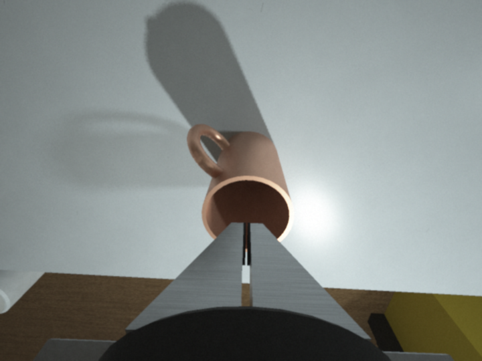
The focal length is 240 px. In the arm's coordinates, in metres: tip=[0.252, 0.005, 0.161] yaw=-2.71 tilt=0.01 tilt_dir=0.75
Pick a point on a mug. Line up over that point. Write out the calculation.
Mug: pixel (244, 194)
Spot straight below the gripper: (249, 136)
Gap right in the picture ≈ -0.003 m
Gap up in the picture ≈ -0.059 m
Picture right, in the arm's axes = (cos(yaw), sin(yaw)) = (cos(-2.71), sin(-2.71)) = (-0.908, -0.418)
Picture up, in the arm's axes = (-sin(yaw), cos(yaw)) = (0.418, -0.908)
Move = gap right × picture right + gap up × picture up = -0.003 × (-0.908, -0.418) + (-0.059) × (0.418, -0.908) = (-0.022, 0.055) m
New position = tip + move = (0.252, 0.005) + (-0.022, 0.055) = (0.230, 0.060) m
Length of the move = √((-0.022)² + 0.055²) = 0.059 m
Lined up before moving (within 0.02 m)? 0.059 ≥ 0.02, so no
